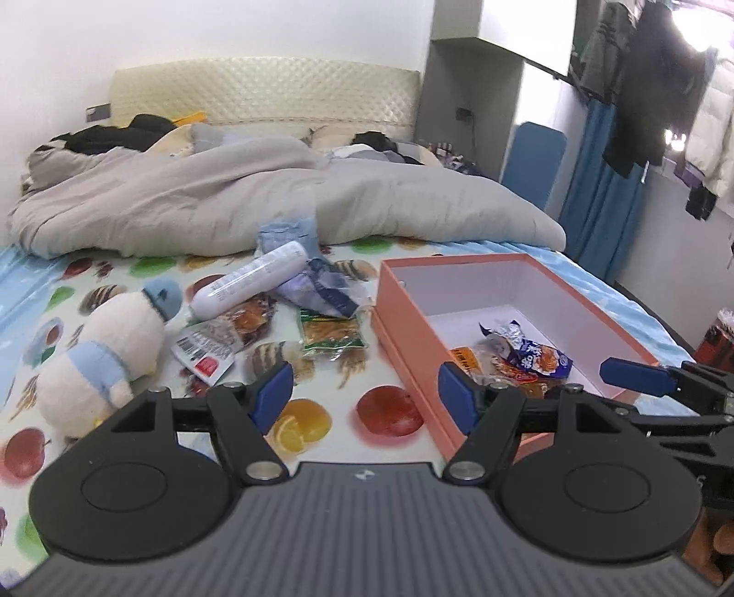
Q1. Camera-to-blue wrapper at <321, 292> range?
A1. 53.4 cm.

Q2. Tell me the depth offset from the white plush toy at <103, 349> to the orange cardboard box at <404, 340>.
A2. 14.2 cm.

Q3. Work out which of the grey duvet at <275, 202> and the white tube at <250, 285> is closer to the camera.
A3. The white tube.

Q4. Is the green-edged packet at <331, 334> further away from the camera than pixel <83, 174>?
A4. No.

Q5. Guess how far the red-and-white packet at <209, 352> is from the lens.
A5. 42.9 cm.

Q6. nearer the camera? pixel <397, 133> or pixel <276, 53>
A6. Pixel <276, 53>.

